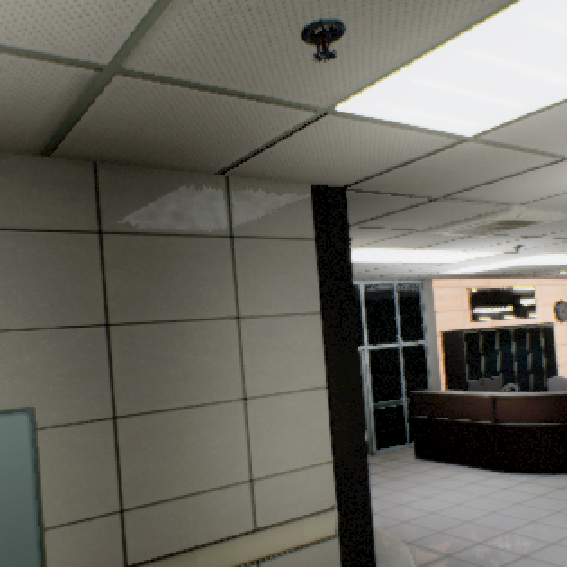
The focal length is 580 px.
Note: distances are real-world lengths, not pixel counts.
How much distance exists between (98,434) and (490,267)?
9119 millimetres

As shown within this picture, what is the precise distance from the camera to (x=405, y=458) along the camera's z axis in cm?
1037

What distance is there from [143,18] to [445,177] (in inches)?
106

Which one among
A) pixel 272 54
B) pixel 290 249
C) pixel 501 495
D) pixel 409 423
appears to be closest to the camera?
pixel 272 54

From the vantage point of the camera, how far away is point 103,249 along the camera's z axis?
2.98 m

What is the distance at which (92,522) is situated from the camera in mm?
2745

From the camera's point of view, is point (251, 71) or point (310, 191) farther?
point (310, 191)

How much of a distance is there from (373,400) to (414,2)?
380 inches

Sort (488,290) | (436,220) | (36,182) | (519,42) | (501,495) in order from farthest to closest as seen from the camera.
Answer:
(488,290), (501,495), (436,220), (36,182), (519,42)

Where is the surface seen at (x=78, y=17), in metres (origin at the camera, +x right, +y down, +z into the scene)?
(-0.62, -0.78, 1.74)

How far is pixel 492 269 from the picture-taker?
36.2 feet

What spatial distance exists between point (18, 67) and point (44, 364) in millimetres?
1386

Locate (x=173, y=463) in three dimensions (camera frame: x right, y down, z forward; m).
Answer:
(-0.61, 1.00, 3.05)

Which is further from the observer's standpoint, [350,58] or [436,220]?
[436,220]

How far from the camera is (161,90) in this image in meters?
2.28

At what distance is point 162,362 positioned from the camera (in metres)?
3.10

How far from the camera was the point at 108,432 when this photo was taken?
2.86 m

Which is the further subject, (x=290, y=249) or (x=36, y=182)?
(x=290, y=249)

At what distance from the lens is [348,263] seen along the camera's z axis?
4.00 m

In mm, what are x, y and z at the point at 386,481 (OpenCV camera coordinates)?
(1538, 3077, 8793)

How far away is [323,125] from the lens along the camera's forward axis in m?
2.84

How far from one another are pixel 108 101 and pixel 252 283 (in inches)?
59.1

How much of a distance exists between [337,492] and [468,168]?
7.38ft
